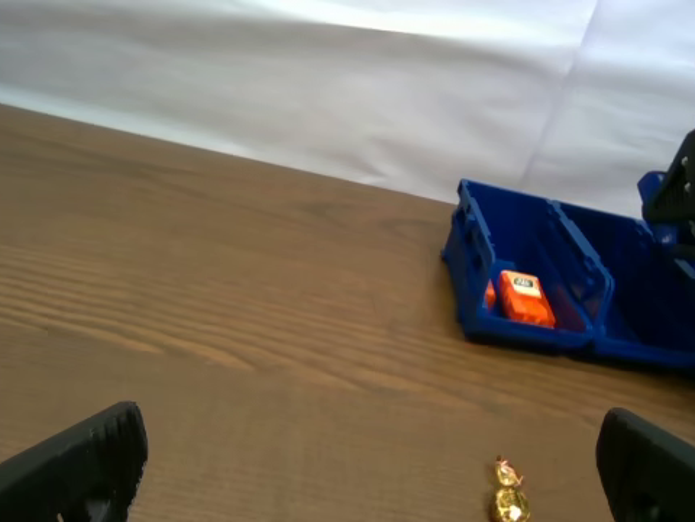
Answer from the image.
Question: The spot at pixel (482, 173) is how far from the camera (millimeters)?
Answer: 587 millimetres.

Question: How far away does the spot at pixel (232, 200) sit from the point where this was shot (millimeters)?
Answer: 514 millimetres.

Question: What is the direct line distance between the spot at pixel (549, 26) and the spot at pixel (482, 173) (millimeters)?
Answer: 175 millimetres.

